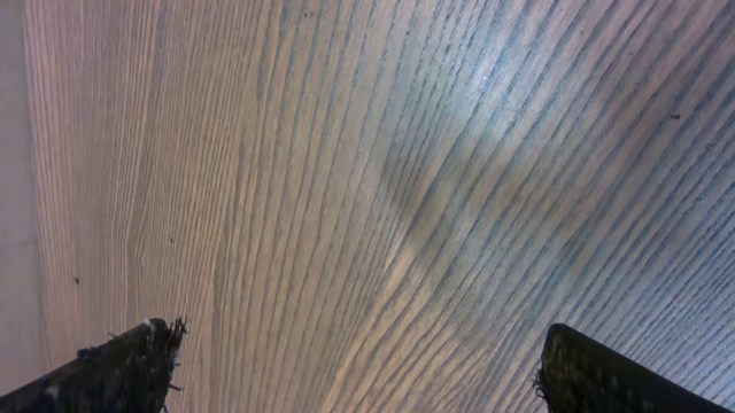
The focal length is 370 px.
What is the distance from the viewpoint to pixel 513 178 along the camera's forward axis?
170 millimetres

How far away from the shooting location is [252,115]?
0.753 feet

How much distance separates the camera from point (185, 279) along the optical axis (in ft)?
0.997

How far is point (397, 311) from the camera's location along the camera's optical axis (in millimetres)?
217

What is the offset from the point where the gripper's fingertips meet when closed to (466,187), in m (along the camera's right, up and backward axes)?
(0.050, 0.043, -0.086)

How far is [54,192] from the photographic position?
14.46 inches

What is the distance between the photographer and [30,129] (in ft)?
1.169

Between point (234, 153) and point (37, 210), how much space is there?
0.306m

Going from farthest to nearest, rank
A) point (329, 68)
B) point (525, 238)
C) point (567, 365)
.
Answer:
1. point (329, 68)
2. point (525, 238)
3. point (567, 365)

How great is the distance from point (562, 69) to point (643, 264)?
0.089 meters

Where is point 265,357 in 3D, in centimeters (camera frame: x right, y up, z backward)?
(-7.5, -11.6, -28.3)

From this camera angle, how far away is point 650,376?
6.6cm

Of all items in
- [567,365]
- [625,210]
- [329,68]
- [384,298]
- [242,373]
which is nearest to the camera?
[567,365]

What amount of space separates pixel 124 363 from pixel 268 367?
0.229 meters

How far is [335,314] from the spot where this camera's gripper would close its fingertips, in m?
0.151

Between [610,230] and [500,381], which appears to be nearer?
[610,230]

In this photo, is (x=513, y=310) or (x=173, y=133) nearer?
(x=513, y=310)

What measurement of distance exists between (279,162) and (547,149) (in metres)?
0.148

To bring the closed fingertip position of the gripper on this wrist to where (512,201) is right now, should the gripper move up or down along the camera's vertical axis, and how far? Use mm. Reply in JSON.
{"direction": "up", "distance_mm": 36}

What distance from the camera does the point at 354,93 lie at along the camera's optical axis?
195mm

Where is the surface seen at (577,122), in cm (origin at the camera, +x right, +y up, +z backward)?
(8.8, 3.4, -15.3)

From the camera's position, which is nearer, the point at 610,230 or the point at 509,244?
the point at 610,230

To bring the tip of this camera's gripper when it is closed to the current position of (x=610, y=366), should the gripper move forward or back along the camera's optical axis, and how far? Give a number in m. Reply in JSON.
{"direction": "back", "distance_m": 0.025}

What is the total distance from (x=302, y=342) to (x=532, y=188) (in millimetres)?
183

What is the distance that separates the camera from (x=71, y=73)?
0.304 metres

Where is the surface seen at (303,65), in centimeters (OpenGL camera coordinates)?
(-3.3, 7.6, -20.4)

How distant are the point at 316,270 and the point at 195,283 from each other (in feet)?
0.409
